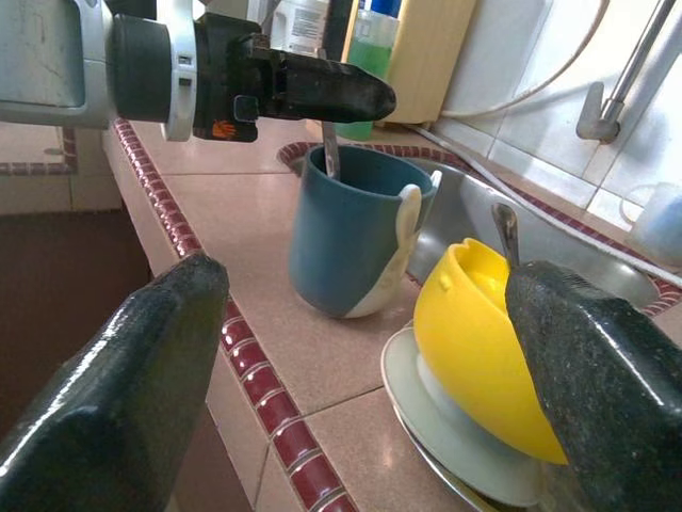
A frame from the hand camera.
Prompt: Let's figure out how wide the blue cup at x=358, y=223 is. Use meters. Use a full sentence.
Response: The breadth of the blue cup at x=358, y=223 is about 0.075 m.

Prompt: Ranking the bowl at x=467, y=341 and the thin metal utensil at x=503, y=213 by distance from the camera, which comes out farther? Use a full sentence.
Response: Of the bowl at x=467, y=341 and the thin metal utensil at x=503, y=213, the one farther from the camera is the thin metal utensil.

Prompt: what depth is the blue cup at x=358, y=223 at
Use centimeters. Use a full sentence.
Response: Looking through the camera, the blue cup at x=358, y=223 is about 23.9 cm away.

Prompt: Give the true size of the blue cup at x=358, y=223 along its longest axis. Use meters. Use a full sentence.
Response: Along its longest axis, the blue cup at x=358, y=223 measures 0.116 m.

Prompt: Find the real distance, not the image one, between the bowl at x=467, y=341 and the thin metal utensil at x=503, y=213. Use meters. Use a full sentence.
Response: The Euclidean distance from the bowl at x=467, y=341 to the thin metal utensil at x=503, y=213 measures 0.147 m.

